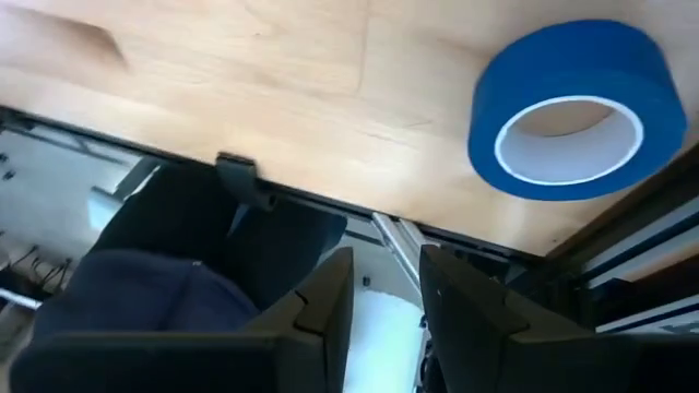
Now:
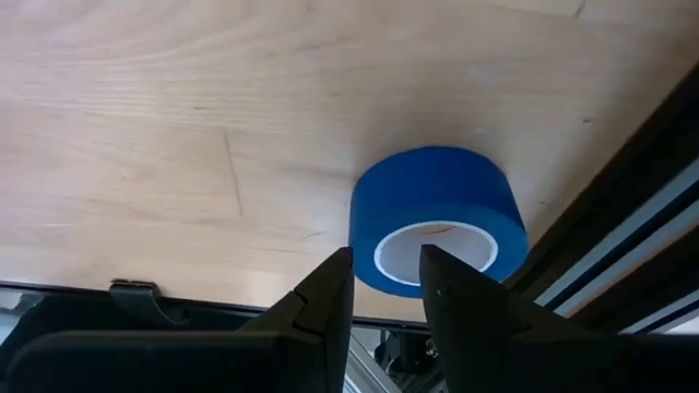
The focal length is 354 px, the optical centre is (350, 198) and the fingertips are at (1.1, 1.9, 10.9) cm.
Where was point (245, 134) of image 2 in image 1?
out of view
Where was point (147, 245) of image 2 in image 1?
[259, 116]
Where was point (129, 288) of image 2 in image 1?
[232, 164]
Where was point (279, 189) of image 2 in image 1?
[405, 62]
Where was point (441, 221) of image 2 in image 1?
[580, 96]
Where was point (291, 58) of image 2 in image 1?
out of view
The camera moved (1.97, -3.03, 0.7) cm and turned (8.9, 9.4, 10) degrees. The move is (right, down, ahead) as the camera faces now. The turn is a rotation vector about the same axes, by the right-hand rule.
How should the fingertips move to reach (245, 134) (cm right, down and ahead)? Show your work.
Same point in image 1: out of view, so can't triangulate
Estimated depth ≈ 12.4 cm
Right of the camera = (x - centre x) × depth / focal length = (245 - 350) × 12.4 / 354 = -3.7 cm
Down from the camera = (y - centre y) × depth / focal length = (134 - 198) × 12.4 / 354 = -2.2 cm
From the fingertips = (right, down, depth) - fingertips = (-3.7, -2.2, 12.4) - (1.1, 1.9, 10.9) = (-4.8, -4.1, 1.5) cm
Would the fingertips close on that exact spot? no
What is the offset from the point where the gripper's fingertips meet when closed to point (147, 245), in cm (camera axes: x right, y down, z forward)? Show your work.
Same point in image 1: (259, 116)
Lens distortion: small
With the camera's turn undone = (259, 116) rotated by (-8.9, -9.4, -10) degrees = (188, 192)
Disparity in y = 192 - 245 = -53 px
Pixels from centre = 192 - 198 = -6 px
Depth = (focal length × move down - pixels from centre × move ahead) / disparity = (354 × (-3.03) - (-6) × 0.7) / (-53) = (-1072.62 - (-4.2)) / (-53) = -1068.42 / (-53) = 20.2 cm
Right of the camera = (x - centre x) × depth / focal length = (147 - 350) × 20.2 / 354 = -11.6 cm
Down from the camera = (y - centre y) × depth / focal length = (245 - 198) × 20.2 / 354 = 2.7 cm
From the fingertips = (right, down, depth) - fingertips = (-11.6, 2.7, 20.2) - (1.1, 1.9, 10.9) = (-12.7, 0.8, 9.3) cm
Would the fingertips close on that exact spot? no
